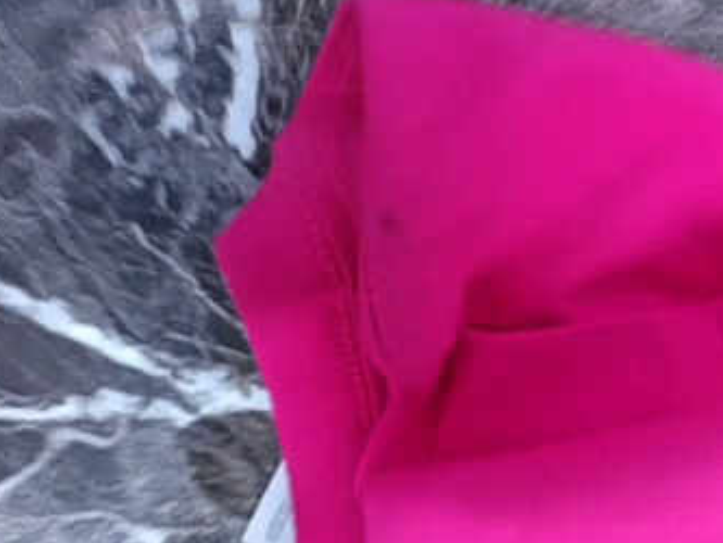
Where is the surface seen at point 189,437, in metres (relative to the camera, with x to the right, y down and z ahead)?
(-0.037, 0.036, 0.156)

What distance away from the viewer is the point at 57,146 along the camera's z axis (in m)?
0.15

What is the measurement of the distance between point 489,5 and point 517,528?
0.10 metres

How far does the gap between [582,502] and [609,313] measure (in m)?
0.04

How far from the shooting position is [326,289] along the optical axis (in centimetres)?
14.5

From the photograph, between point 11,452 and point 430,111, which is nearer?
point 430,111

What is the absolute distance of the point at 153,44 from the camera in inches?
5.73

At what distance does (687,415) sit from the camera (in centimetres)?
13.8

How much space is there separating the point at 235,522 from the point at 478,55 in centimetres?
11.1

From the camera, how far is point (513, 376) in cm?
14.4

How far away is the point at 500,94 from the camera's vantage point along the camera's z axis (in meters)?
0.14

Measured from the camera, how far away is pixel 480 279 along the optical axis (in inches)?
5.61

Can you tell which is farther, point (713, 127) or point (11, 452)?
point (11, 452)

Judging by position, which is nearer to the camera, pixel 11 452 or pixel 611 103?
pixel 611 103

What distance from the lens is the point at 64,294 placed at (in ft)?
0.50

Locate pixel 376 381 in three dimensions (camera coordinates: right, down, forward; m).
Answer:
(0.003, 0.021, 0.145)

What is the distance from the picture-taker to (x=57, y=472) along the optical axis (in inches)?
6.27

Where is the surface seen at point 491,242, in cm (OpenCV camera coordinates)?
(2.5, -0.6, 14.1)

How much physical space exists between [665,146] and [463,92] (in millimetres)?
41

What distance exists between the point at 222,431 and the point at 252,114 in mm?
67
